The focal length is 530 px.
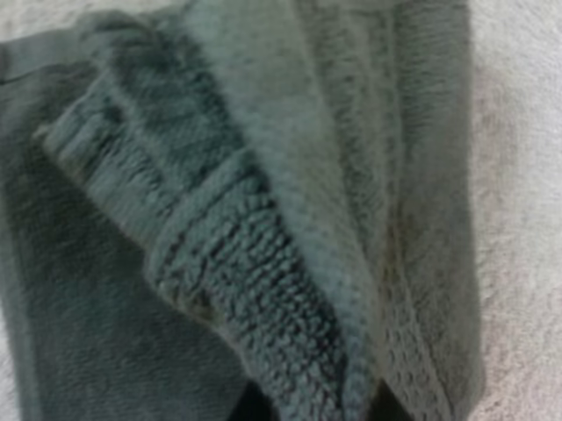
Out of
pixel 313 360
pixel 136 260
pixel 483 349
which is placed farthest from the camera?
pixel 483 349

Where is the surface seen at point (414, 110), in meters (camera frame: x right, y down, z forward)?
(0.034, -0.030, 0.149)

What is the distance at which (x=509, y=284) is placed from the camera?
24.3 cm

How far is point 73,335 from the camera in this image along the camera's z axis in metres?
0.15

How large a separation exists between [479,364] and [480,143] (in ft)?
0.27

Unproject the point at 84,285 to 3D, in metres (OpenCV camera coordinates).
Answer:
(-0.056, 0.018, 0.147)

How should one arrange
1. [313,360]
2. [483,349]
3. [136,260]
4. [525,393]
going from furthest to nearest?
[525,393] > [483,349] > [136,260] > [313,360]

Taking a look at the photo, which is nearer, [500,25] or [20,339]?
[20,339]

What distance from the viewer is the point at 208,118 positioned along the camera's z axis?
9.9 centimetres

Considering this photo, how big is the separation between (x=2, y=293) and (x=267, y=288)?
0.10 meters

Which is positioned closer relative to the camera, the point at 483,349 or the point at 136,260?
the point at 136,260

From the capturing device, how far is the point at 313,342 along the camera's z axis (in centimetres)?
8.0

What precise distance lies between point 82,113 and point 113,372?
76 mm

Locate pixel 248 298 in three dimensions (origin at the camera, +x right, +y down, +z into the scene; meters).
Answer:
(-0.007, 0.013, 0.085)

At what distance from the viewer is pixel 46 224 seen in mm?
143

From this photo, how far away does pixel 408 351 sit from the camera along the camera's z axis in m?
0.16

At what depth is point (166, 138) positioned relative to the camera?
0.10 m

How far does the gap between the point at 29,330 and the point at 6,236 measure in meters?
0.03

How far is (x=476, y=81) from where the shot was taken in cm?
18.8

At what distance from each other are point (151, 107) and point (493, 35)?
164mm

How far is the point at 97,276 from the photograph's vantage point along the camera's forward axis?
14.7 centimetres

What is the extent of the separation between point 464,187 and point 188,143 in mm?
104

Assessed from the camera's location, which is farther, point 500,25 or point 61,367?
point 500,25
